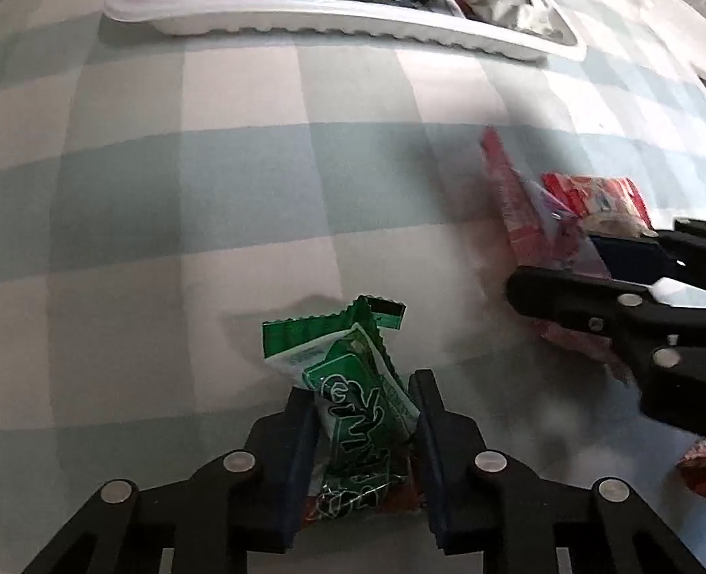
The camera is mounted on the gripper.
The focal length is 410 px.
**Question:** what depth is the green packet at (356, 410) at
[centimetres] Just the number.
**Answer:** 10.2

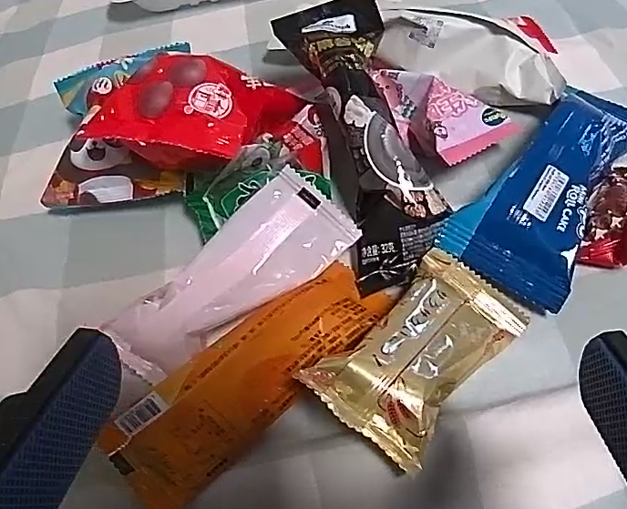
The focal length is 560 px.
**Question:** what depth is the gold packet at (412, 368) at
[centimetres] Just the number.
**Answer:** 18.9

